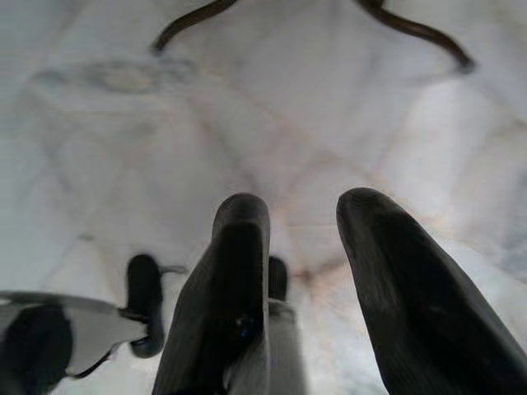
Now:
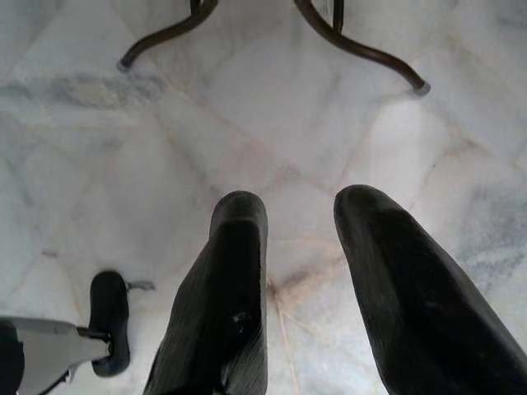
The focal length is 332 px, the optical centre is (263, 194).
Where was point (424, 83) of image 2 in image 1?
[471, 60]
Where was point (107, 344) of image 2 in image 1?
[144, 325]
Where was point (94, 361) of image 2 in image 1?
[133, 342]
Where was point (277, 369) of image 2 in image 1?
[312, 356]
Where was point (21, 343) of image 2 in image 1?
[68, 321]
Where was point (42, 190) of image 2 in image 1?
[78, 175]
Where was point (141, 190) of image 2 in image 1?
[174, 175]
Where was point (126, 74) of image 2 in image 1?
[158, 58]
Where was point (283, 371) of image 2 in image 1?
[318, 358]
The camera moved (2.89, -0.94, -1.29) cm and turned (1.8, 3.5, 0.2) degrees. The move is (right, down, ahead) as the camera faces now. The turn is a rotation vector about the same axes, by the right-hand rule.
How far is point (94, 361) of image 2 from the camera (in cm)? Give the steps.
Match in image 1: (133, 342)
Lens distortion: small
Corrected for the turn = (133, 342) rotated by (-1.8, -3.5, -0.2) degrees = (107, 359)
Shift in x = 107 − 94 = 13 px
Pixels from centre = 107 − 263 = -156 px
Depth = (focal length × move right − pixels from centre × move ahead) ÷ shift = (332 × 2.89 − (-156) × (-1.29)) ÷ 13 = (959.48 − 201.24) ÷ 13 = 758.24 ÷ 13 = 58.3 cm
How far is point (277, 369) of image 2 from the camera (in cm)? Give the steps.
Match in image 1: (312, 356)
Lens distortion: small
Corrected for the turn = (312, 356) rotated by (-1.8, -3.5, -0.2) degrees = (293, 368)
Shift in x = 293 − 277 = 16 px
Pixels from centre = 293 − 263 = 30 px
Depth = (focal length × move right − pixels from centre × move ahead) ÷ shift = (332 × 2.89 − 30 × (-1.29)) ÷ 16 = (959.48 − (-38.7)) ÷ 16 = 998.18 ÷ 16 = 62.4 cm
